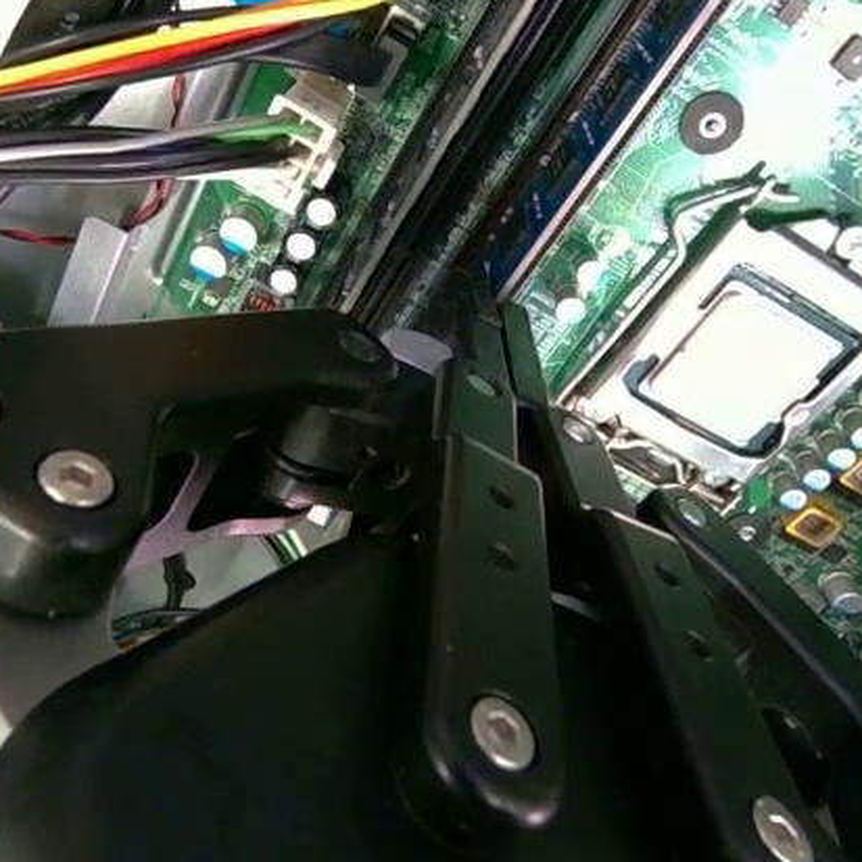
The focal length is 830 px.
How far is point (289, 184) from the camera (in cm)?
14.6
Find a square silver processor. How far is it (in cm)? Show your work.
Location: (758, 330)
Edges: (663, 448), (833, 245)
Span in the image = sqrt((833 - 663)^2 + (448 - 245)^2) = 265 px
True span: about 5.6 cm
Depth = focal length * true span / span in the image = 830 * 5.6 / 265 = 17.5 cm
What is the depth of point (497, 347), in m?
0.147
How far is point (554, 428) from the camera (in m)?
0.131
